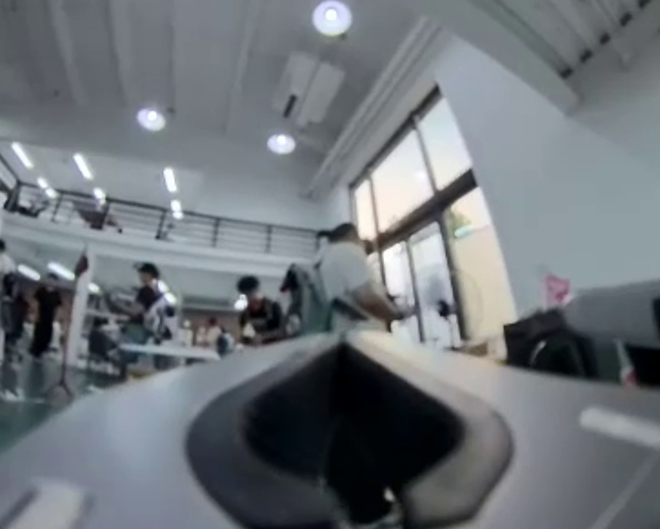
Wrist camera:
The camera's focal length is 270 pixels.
Figure out whether the spot at pixel (260, 59) or the spot at pixel (520, 264) is nearer the camera. Reply in plain English. The spot at pixel (520, 264) is closest.
From the camera, how far is the spot at pixel (540, 322)? Roughly is fine. Reply in plain English. Its depth is about 5 ft.
How far is the spot at pixel (520, 264) to the spot at pixel (540, 322)? Roughly is fine. Reply in plain English. Around 3 ft, point to point.
Ranking the spot at pixel (124, 135) and the spot at pixel (180, 31) by distance from the camera, which comes out farther? Reply in plain English. That would be the spot at pixel (124, 135).
